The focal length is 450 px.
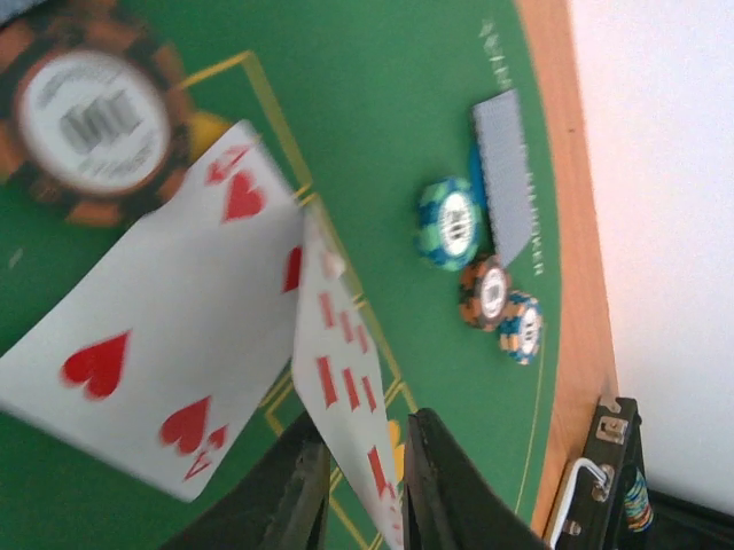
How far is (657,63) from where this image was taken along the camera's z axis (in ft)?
1.071

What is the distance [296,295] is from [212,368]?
0.035m

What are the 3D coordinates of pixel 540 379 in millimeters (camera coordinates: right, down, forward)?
(125, 76, 323)

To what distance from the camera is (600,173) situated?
399mm

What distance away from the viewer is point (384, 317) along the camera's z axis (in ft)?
0.590

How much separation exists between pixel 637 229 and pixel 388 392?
0.341m

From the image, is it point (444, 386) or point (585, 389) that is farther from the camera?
point (585, 389)

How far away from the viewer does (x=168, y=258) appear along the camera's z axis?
109 mm

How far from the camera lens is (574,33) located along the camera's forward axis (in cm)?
34.6

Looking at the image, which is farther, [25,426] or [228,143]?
[228,143]

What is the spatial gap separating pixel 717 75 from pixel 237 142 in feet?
1.153

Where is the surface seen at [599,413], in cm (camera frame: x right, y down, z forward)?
(23.6, 14.2, 45.4)

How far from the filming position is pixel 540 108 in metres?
0.297

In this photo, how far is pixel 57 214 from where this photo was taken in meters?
0.092

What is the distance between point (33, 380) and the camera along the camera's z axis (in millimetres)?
89

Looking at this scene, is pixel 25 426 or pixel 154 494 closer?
pixel 25 426

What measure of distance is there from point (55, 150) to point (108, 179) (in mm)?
10
